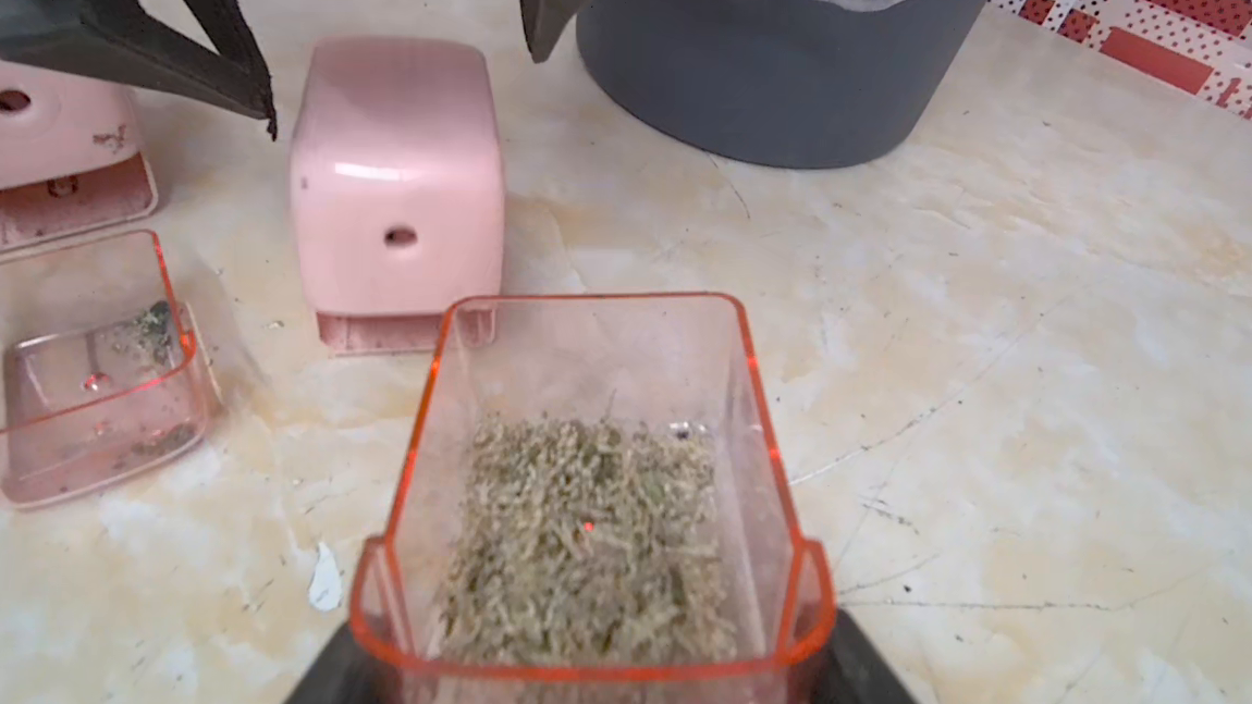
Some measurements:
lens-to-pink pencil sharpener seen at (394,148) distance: 18.7 centimetres
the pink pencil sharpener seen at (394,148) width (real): 5.4 centimetres
